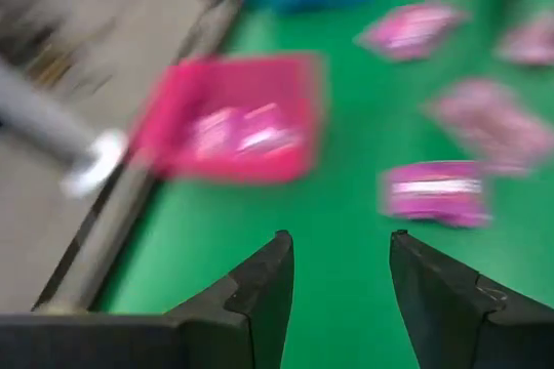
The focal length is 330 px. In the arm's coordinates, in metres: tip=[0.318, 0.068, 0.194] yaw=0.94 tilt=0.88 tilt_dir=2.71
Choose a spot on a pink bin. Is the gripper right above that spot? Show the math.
Pink bin: at (233, 117)
Going straight down, the gripper lands at: (380, 321)
Gap right in the picture: about -0.155 m
Gap up in the picture: about 0.239 m
Picture right, in the arm's axes = (cos(yaw), sin(yaw)) = (cos(0.94), sin(0.94)) = (0.590, 0.808)
Picture up, in the arm's axes = (-sin(yaw), cos(yaw)) = (-0.808, 0.590)
Move = gap right * picture right + gap up * picture up = -0.155 * (0.590, 0.808) + 0.239 * (-0.808, 0.590) = (-0.285, 0.016) m
Target = tip + move = (0.318, 0.068) + (-0.285, 0.016) = (0.033, 0.084) m
Length of the move = sqrt((-0.285)^2 + 0.016^2) = 0.285 m
Lined up (within 0.02 m)? 0.285 >= 0.02, so no
